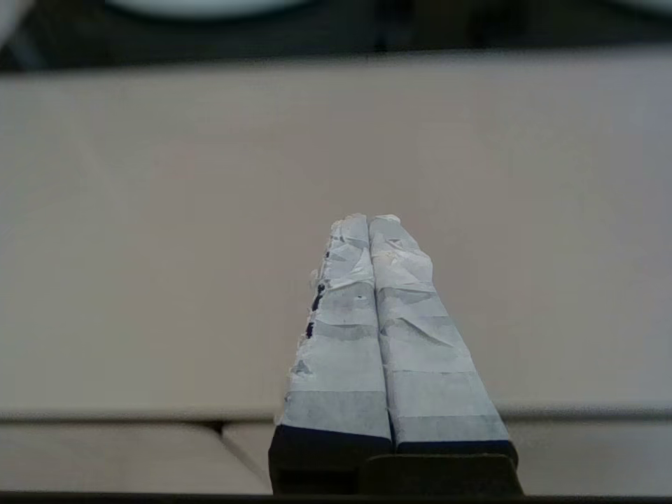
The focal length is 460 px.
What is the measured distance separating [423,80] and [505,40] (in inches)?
3.46

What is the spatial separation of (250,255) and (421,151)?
14.0 centimetres

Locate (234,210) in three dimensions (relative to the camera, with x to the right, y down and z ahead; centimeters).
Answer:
(-6.5, -2.7, 29.4)

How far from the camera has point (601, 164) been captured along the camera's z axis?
306 mm

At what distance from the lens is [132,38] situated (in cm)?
40.8

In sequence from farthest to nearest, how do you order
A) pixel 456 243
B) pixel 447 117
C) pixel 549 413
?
pixel 447 117 → pixel 456 243 → pixel 549 413

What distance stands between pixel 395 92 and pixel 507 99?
0.09 m

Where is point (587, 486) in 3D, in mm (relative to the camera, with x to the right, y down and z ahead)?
(118, 110, 211)

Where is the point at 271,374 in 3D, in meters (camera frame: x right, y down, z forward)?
(-0.033, 0.063, 0.230)

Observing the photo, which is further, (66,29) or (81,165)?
(66,29)

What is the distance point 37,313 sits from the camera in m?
0.26

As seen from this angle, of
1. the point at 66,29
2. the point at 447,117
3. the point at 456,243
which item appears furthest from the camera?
the point at 66,29

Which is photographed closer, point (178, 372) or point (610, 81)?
point (178, 372)

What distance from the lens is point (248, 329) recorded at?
0.24 metres

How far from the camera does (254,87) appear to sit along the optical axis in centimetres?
36.7

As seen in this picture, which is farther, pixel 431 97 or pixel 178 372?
pixel 431 97

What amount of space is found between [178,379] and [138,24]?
351 mm

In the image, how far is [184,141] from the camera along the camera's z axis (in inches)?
13.08

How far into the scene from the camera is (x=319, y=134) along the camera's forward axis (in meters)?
0.33

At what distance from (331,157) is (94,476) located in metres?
0.23

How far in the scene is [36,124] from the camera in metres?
0.35

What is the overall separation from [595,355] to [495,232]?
0.09 meters

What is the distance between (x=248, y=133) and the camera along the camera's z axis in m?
0.34
